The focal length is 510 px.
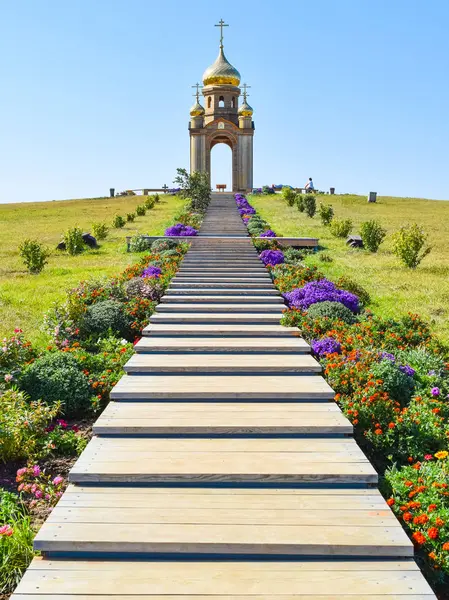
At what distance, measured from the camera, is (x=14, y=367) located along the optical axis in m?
7.58

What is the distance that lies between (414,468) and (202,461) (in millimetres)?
2173

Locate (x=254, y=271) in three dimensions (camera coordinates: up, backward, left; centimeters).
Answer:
(84, -1521, -89)

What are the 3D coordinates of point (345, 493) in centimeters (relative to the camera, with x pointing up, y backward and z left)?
(-177, -471, -111)

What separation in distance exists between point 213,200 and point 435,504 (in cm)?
3474

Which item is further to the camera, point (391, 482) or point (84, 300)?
point (84, 300)

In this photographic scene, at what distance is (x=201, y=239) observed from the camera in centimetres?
1975

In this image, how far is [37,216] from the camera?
41.2 metres

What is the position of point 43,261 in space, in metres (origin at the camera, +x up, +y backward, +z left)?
(1.31, -17.50, 6.16)

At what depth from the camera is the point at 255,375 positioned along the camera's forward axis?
7.46m

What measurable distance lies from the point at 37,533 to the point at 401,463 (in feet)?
12.7

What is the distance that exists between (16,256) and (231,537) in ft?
65.8

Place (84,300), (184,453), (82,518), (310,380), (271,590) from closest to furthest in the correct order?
(271,590)
(82,518)
(184,453)
(310,380)
(84,300)

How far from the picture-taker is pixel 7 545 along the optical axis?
4113 mm

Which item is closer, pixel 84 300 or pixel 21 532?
pixel 21 532

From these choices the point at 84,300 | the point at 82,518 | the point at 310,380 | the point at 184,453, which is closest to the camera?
the point at 82,518

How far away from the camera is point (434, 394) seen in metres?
6.98

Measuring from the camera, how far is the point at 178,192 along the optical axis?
31.6 meters

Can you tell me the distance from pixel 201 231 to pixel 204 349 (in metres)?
15.5

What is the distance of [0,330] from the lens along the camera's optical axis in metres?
10.3

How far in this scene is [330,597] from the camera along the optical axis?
354cm

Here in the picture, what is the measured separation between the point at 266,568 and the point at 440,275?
14363 mm

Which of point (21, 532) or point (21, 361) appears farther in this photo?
point (21, 361)
